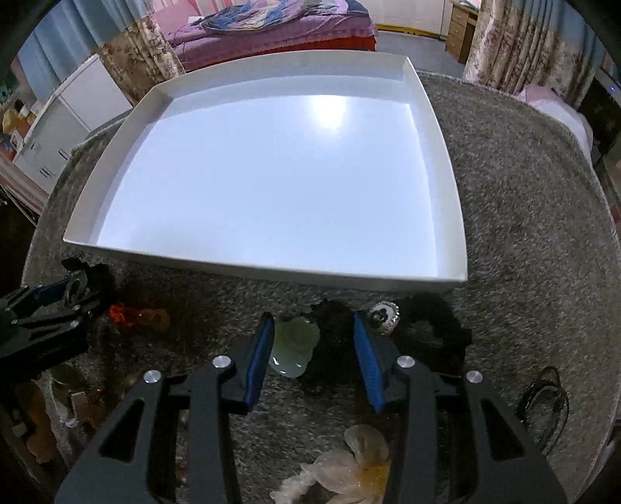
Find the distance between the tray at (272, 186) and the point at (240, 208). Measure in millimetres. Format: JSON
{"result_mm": 28}

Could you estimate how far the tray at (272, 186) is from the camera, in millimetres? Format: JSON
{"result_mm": 165}

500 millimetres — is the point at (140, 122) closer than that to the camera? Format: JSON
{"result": true}

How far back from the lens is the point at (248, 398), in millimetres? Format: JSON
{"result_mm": 63}

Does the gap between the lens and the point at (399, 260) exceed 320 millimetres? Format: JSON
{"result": false}

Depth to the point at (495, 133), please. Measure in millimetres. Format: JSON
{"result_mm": 171}

